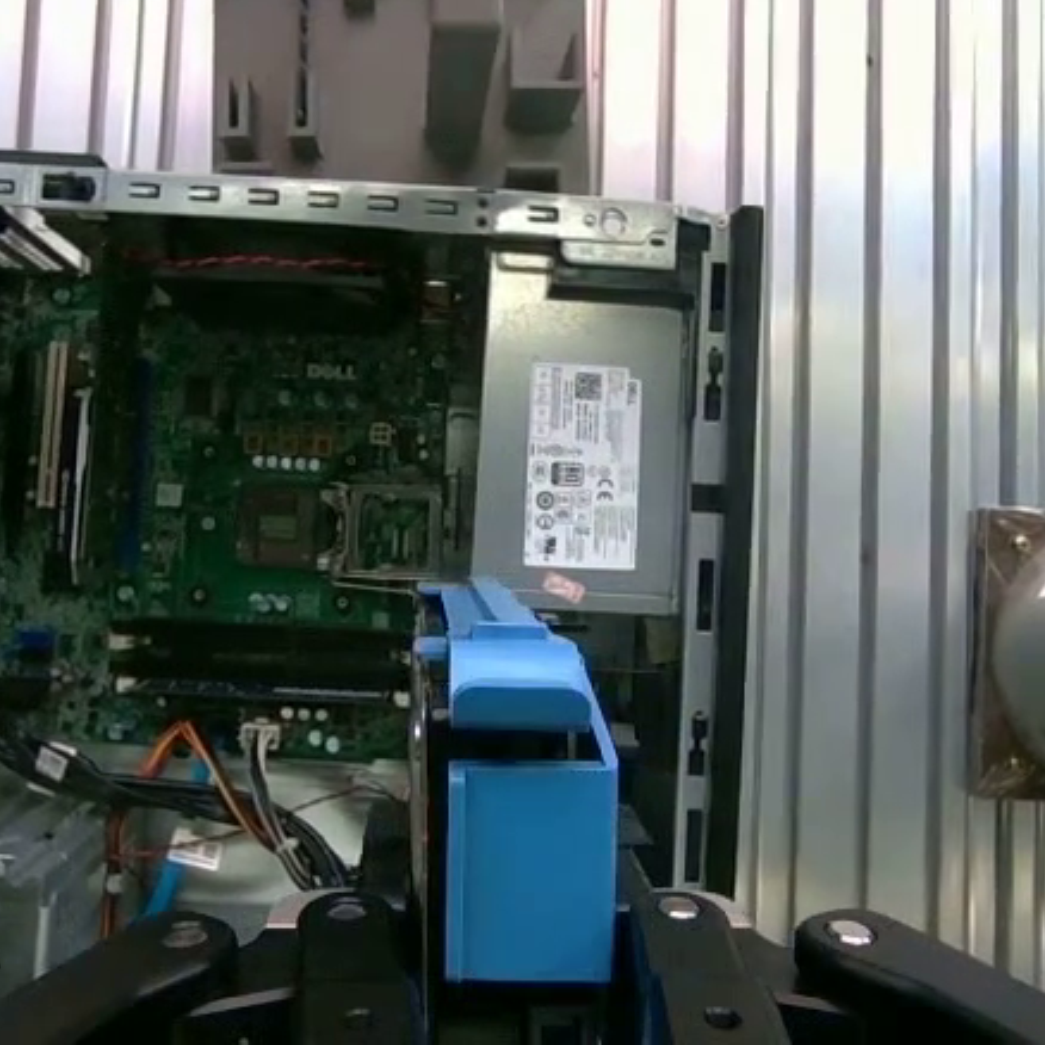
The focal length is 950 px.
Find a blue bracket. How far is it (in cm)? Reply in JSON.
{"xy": [530, 824], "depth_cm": 11.2}
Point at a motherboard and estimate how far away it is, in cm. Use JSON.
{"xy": [225, 483], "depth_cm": 49.9}
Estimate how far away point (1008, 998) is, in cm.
9.6
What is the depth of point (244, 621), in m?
0.494
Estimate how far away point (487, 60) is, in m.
0.419
